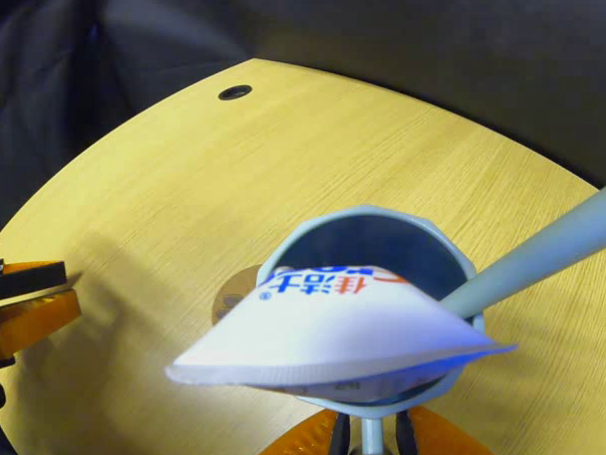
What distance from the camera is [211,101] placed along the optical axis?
1.502ft

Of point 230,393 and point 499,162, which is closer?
point 230,393

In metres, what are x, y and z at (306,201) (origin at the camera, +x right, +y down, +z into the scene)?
(0.003, -0.026, 0.280)

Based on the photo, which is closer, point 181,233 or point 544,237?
point 544,237

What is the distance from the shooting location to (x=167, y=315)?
237 mm

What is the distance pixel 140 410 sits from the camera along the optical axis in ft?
0.626

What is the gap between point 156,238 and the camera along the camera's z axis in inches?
11.53

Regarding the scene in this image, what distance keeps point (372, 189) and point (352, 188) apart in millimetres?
18

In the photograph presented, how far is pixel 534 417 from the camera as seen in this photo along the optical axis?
0.126 metres

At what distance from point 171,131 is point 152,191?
14.0 centimetres

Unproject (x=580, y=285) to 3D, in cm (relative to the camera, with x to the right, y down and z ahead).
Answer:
(20.7, 4.3, 17.3)

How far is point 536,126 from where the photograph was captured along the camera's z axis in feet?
0.810

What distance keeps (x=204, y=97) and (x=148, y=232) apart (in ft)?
0.981

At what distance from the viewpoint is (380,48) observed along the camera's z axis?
30.8cm

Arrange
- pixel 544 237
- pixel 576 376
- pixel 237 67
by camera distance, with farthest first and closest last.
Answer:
pixel 237 67 > pixel 576 376 > pixel 544 237

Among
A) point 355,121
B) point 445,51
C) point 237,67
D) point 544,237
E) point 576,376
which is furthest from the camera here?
point 237,67

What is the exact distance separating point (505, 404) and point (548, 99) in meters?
0.299

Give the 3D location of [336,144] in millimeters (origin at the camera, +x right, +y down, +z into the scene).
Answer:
(31, -98, 324)

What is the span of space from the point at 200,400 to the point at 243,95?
0.438 meters

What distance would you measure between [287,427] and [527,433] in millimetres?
155

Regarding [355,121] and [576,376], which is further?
[355,121]

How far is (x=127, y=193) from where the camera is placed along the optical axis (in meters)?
0.353

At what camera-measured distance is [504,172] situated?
10.25 inches
